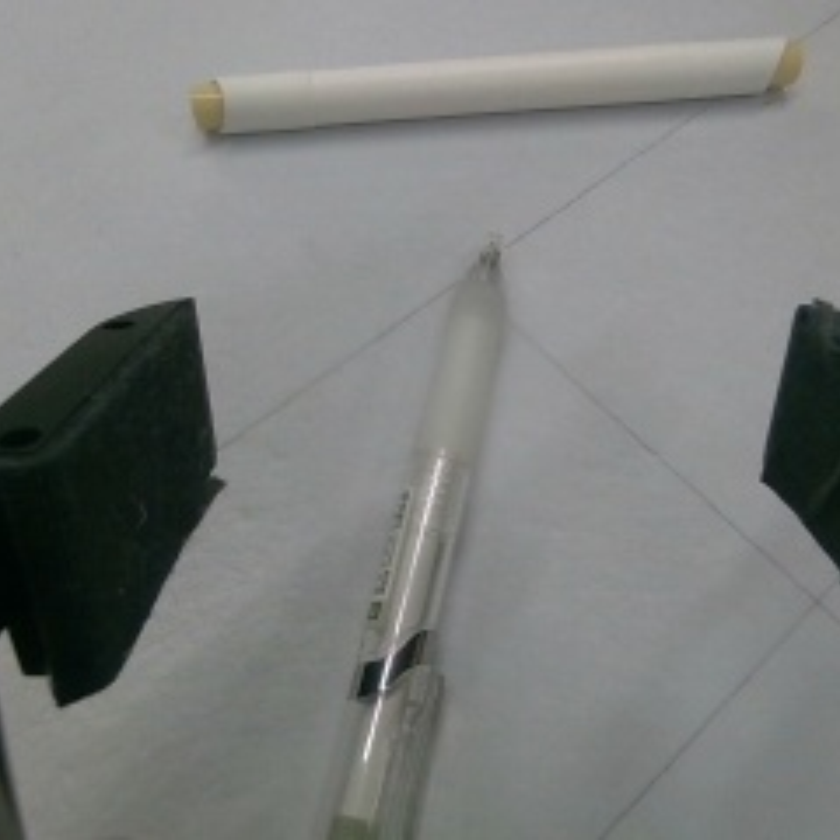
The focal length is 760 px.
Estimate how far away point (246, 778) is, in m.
0.12
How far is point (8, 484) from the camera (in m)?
0.07
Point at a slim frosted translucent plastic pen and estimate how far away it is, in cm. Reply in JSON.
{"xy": [397, 677], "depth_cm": 12.3}
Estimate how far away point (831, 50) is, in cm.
19.8
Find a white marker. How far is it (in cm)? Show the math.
Location: (722, 68)
Opposite edges: (193, 108), (801, 62)
Apparent size = √((801 − 193)² + (108 − 62)²) = 610 px
Physical size ≈ 14.5 cm
Depth = focal length × physical size ÷ apparent size = 760 × 14.5 ÷ 610 = 18.1 cm
